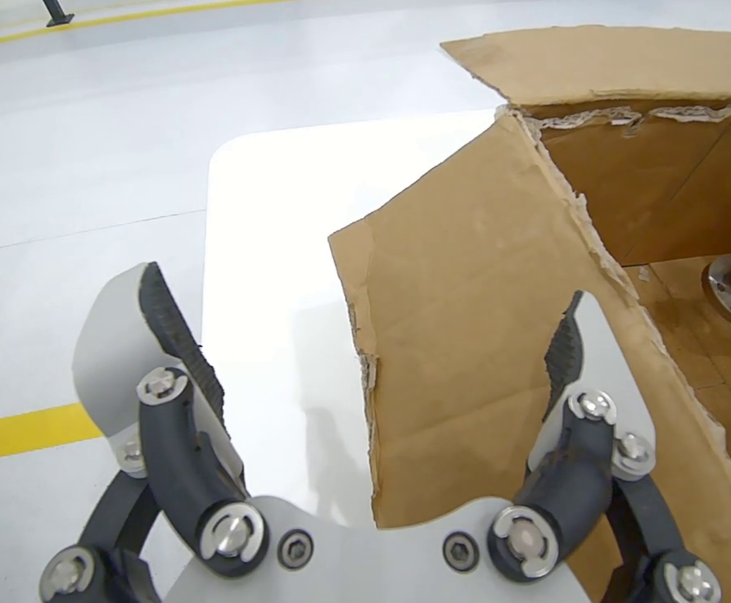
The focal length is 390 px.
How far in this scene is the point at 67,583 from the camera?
2.57 inches

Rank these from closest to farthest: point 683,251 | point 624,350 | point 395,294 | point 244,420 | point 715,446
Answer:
point 715,446, point 624,350, point 395,294, point 244,420, point 683,251

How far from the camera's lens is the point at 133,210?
49.58 inches

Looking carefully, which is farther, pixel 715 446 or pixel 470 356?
pixel 470 356

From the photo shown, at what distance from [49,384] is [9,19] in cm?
234.1

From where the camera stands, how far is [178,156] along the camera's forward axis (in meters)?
1.39

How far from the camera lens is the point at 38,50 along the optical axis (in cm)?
182.3

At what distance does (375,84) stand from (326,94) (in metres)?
0.22

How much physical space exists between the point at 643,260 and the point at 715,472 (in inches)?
10.94

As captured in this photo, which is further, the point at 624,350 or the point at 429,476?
the point at 429,476

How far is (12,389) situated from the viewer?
95.3 centimetres

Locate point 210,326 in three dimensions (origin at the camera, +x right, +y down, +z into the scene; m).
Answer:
(-0.116, 0.019, 0.298)

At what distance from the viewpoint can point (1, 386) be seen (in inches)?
37.67

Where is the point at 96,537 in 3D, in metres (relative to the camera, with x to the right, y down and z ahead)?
(-0.052, 0.045, 0.075)

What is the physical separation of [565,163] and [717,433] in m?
0.16

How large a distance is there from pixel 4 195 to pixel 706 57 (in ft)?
6.01

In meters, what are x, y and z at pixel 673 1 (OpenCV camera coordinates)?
(2.029, -1.970, 2.266)

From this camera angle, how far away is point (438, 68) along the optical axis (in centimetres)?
172.4

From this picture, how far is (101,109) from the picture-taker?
1.55 m

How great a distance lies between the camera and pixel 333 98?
1.58 m

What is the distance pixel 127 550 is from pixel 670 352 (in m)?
0.35

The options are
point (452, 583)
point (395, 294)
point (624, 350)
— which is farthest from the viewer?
point (395, 294)

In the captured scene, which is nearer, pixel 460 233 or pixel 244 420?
pixel 460 233
